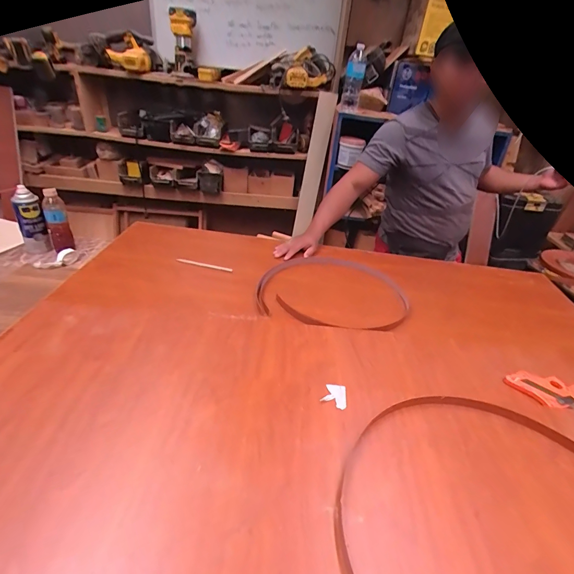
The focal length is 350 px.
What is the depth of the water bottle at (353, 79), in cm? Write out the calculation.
Edge pixels: (361, 43), (347, 106)
True span ≈ 28.0 cm
Span in the image = √((361 - 347)² + (106 - 43)²) = 65 px
Distance from the camera = focal length · true span / span in the image = 350 · 28.0 / 65 = 150.8 cm
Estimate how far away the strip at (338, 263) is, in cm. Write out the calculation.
Edge pixels: (256, 287), (409, 304)
True span ≈ 41.4 cm
Span in the image = √((409 - 256)² + (304 - 287)²) = 154 px
Distance from the camera = focal length · true span / span in the image = 350 · 41.4 / 154 = 94.1 cm
